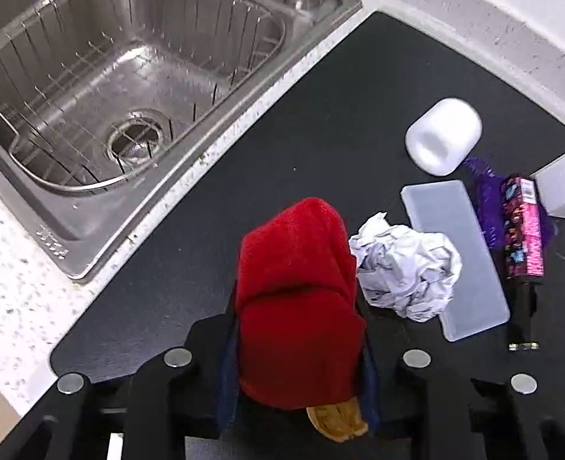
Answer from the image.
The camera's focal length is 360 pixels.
Question: Given 10 cm, is the spot at pixel (179, 150) nearer the camera than that? Yes or no?
Answer: no

Question: Measure how much further back the spot at pixel (82, 24) is relative to the spot at pixel (196, 385). In cm, please.
Answer: roughly 31.7 cm

Question: Which is farther out, the spot at pixel (537, 46) or the spot at pixel (533, 308)?
Answer: the spot at pixel (537, 46)

Question: depth of the spot at pixel (538, 276)
In cm, please.
Answer: roughly 19.8 cm

Question: How long would a straight line from the spot at pixel (302, 63) to the spot at pixel (537, 46) be, in cm?
Answer: roughly 28.5 cm

